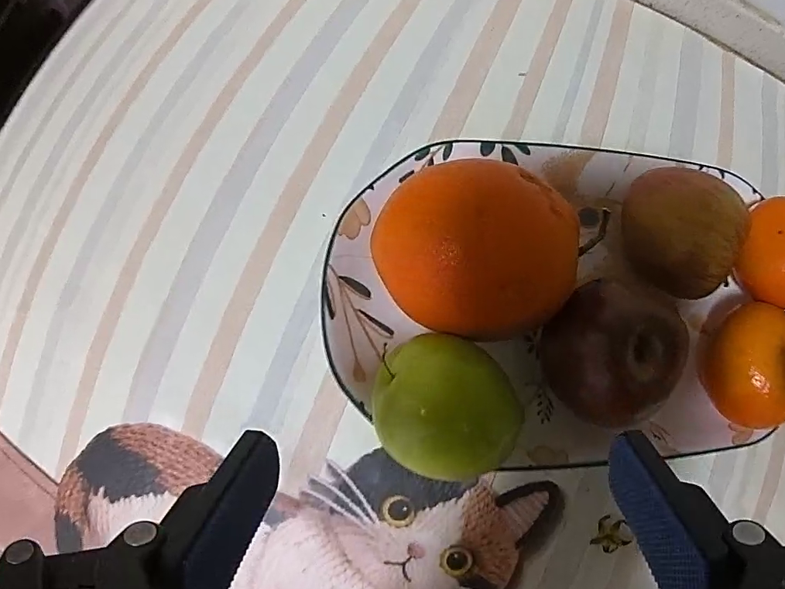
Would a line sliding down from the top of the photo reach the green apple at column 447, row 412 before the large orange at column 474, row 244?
no
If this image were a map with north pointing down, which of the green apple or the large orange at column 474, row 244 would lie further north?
the green apple
